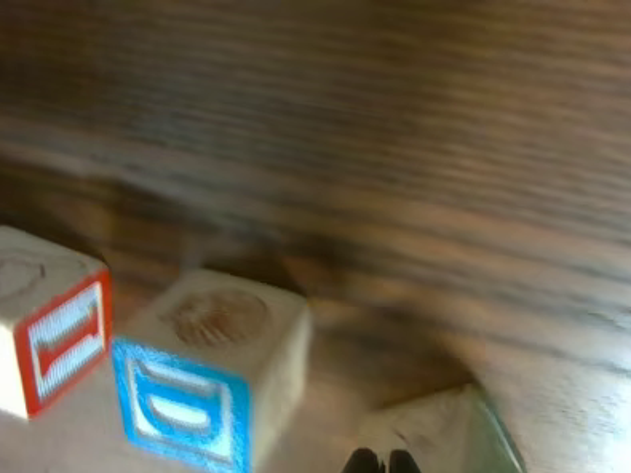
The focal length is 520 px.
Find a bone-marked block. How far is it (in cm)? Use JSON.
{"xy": [211, 350], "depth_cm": 10.1}
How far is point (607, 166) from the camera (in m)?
0.091
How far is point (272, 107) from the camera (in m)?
0.101
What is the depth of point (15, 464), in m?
0.190
